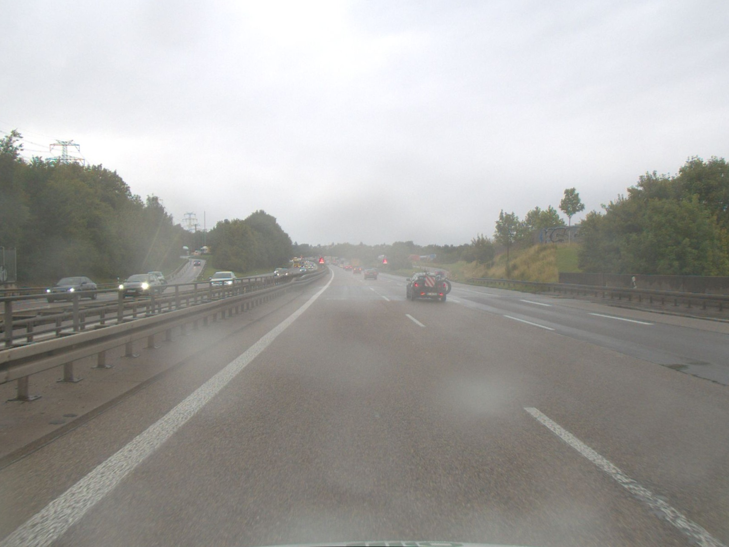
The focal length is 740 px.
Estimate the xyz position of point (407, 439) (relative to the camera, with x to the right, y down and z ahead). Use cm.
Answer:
(40, 146, 678)

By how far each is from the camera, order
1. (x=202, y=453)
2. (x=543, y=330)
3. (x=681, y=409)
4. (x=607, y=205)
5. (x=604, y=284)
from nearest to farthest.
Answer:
1. (x=202, y=453)
2. (x=681, y=409)
3. (x=543, y=330)
4. (x=604, y=284)
5. (x=607, y=205)

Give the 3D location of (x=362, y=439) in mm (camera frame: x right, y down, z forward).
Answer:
(-18, 1459, 6814)

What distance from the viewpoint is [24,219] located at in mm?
57231

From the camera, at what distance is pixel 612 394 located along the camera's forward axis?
31.3 feet

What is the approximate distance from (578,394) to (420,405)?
2.40 metres

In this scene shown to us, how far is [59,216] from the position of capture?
6722cm

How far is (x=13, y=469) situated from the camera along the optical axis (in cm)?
573

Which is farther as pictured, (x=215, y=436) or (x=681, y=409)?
(x=681, y=409)

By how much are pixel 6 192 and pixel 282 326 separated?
150 feet

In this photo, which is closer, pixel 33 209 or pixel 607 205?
pixel 607 205

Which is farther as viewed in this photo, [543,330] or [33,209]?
[33,209]

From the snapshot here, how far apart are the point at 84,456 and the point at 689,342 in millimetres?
14506

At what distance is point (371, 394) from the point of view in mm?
9220

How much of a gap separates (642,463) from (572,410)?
226 cm

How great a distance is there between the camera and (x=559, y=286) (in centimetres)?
5385

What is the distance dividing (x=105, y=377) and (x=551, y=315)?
19.6 meters

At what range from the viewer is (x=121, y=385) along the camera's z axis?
932 centimetres

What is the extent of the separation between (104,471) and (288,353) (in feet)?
26.4

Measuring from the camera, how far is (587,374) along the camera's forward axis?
11.3m

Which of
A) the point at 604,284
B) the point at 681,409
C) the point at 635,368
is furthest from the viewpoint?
the point at 604,284

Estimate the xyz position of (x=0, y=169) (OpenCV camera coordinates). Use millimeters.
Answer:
(-27399, -7447, 55448)

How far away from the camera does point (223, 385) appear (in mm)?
9793
